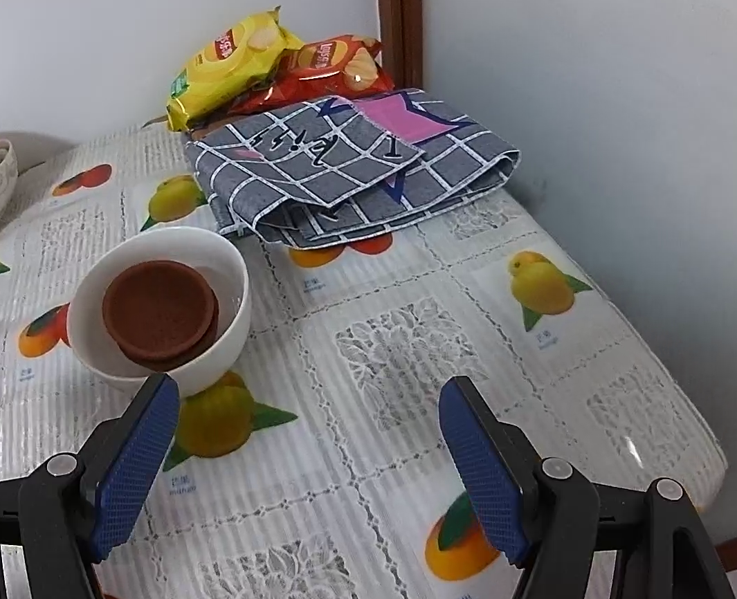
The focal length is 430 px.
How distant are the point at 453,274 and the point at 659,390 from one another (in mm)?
182

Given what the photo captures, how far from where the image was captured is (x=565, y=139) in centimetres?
42.8

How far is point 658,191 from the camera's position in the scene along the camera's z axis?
0.34 m

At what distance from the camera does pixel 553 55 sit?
380mm

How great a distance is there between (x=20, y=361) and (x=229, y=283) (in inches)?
7.97

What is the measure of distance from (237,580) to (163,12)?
2.056 feet

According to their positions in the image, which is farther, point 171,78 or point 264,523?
point 171,78

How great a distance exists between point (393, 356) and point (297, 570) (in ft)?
0.47

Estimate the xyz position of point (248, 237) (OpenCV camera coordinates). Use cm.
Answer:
(-10.0, -5.2, 34.4)

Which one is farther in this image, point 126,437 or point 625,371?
point 625,371

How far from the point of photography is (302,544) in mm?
201

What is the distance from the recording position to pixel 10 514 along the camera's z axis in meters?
0.05

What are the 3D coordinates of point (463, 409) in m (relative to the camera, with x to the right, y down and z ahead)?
(0.024, 0.027, 0.102)

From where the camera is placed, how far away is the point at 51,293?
1.000ft

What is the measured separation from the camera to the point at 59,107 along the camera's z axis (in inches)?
17.25

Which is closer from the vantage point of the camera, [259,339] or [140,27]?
[259,339]

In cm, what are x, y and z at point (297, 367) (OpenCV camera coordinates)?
(-4.5, 4.5, 27.2)

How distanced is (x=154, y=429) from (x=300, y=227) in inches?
9.60

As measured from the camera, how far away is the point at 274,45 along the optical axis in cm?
39.5

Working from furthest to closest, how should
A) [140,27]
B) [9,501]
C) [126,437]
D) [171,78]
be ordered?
[171,78] > [140,27] > [126,437] > [9,501]

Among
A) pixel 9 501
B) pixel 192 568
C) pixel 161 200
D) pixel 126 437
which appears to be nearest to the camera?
pixel 9 501

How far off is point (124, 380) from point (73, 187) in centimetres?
35.3

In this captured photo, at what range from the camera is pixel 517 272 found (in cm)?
31.2
